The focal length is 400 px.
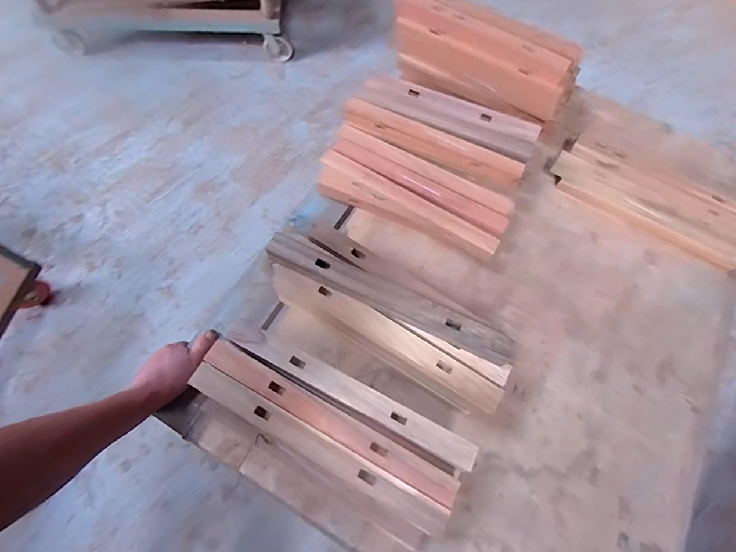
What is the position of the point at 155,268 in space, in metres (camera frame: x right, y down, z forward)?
(-0.731, -0.026, 1.347)

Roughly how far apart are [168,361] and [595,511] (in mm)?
630

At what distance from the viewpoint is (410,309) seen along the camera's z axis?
0.493m

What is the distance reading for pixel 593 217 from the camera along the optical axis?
75.0 centimetres

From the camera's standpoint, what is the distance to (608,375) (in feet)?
2.060

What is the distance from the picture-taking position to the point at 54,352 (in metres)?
1.209

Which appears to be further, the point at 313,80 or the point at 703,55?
the point at 703,55

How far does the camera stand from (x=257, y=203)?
151.8cm

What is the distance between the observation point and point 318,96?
5.734ft

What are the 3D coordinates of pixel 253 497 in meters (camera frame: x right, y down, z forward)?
(-0.328, 0.630, 1.123)

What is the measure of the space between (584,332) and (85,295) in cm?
143.9

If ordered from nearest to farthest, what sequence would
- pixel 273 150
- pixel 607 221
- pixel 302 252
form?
1. pixel 302 252
2. pixel 607 221
3. pixel 273 150

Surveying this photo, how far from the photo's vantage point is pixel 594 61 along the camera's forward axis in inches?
75.64

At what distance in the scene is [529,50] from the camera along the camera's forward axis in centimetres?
69.0

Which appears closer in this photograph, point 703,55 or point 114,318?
point 114,318

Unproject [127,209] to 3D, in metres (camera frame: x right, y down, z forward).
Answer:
(-0.875, -0.242, 1.420)

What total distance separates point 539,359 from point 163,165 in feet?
4.850

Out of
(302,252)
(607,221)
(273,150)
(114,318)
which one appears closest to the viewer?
(302,252)

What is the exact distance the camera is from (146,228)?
141.7 cm

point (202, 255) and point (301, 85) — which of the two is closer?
point (202, 255)

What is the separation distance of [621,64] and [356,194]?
1.947 meters

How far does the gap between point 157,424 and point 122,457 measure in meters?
0.122

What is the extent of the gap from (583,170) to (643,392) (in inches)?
14.84
